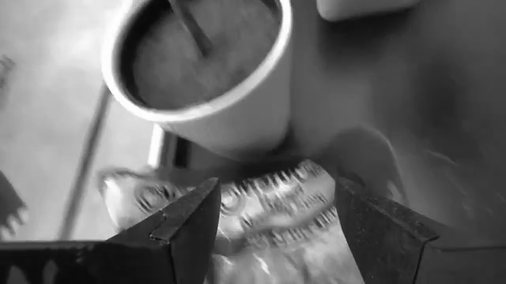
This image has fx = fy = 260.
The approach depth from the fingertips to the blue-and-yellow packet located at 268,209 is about 0.047 m.
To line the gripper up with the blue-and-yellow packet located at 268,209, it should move 0.001 m left and 0.042 m down.
